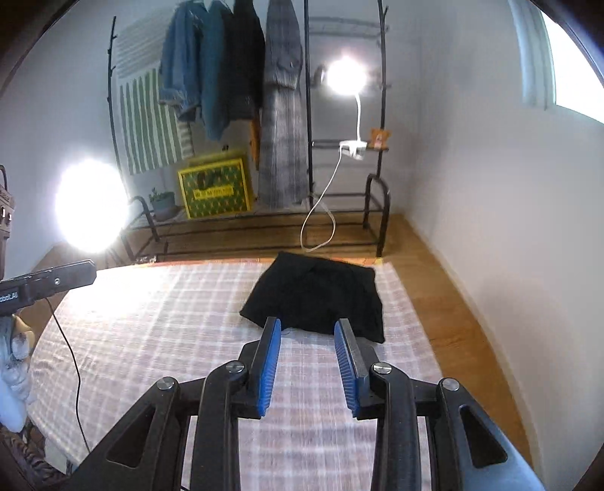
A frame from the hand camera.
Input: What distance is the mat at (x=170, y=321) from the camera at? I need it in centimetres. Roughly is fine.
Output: Around 47 centimetres
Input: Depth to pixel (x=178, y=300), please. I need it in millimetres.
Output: Around 525 millimetres
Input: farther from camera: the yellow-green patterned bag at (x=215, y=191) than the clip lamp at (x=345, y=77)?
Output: Yep
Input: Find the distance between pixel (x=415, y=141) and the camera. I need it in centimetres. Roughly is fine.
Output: Around 122 centimetres
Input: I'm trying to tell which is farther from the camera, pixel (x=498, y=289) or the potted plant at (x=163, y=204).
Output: The potted plant at (x=163, y=204)
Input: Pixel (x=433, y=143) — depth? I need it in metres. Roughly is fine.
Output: Around 1.04 metres
